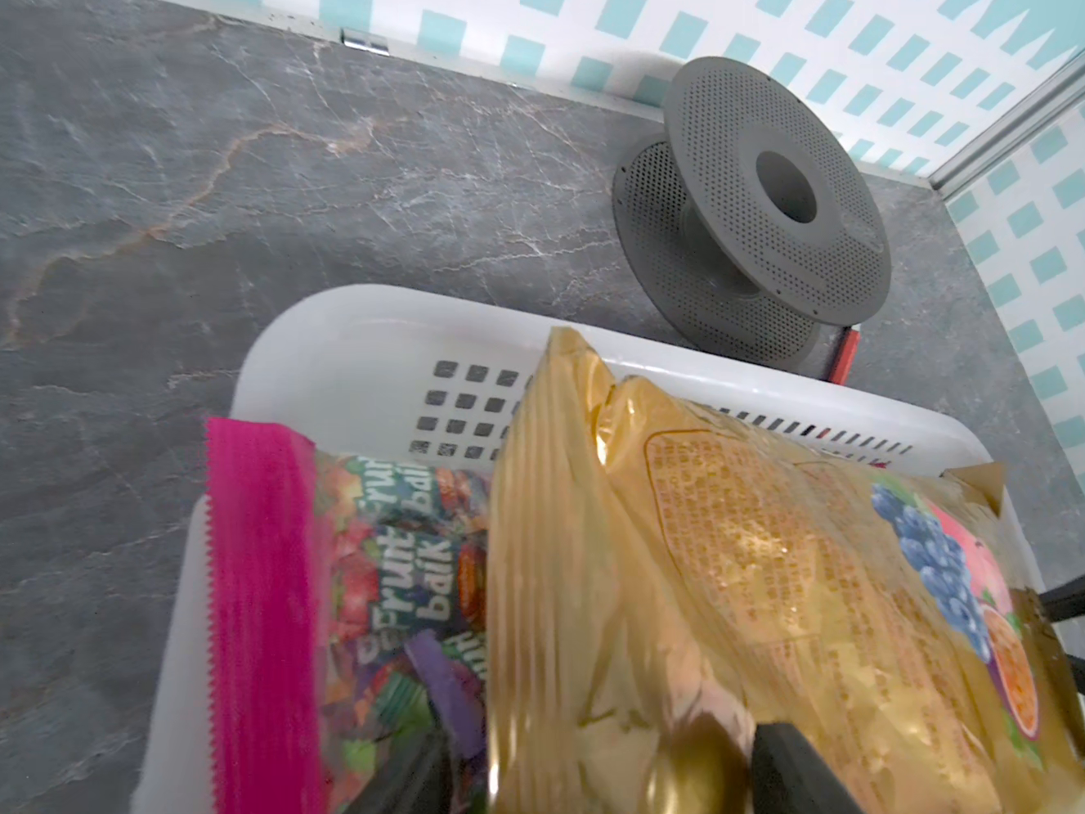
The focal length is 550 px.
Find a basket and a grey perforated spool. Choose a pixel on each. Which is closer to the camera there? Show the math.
Basket: at (386, 371), depth ≈ 17.0 cm
Grey perforated spool: at (795, 224), depth ≈ 36.0 cm
Comparison: 17.0 < 36.0
Answer: basket
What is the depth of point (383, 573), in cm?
12.3
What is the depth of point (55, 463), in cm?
19.4
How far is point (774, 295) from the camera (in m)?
0.320
